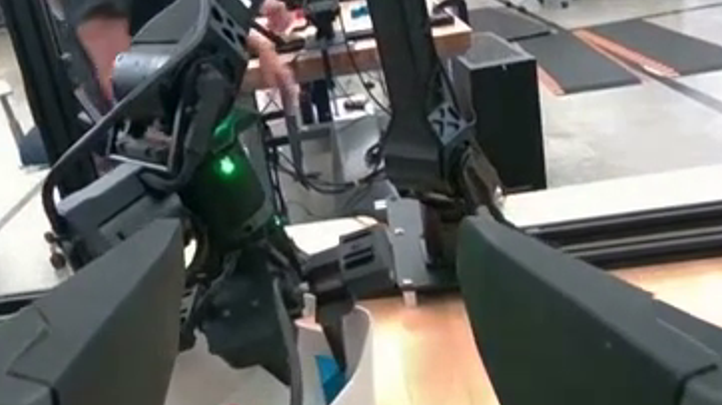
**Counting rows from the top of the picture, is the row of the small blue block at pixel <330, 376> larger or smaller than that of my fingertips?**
The row number is larger for the small blue block at pixel <330, 376>.

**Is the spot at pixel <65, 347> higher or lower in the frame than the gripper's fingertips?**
The spot at pixel <65, 347> is lower in the frame.

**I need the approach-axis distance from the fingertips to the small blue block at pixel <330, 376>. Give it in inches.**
11.3 inches or so.

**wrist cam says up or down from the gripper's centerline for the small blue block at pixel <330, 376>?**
Down.

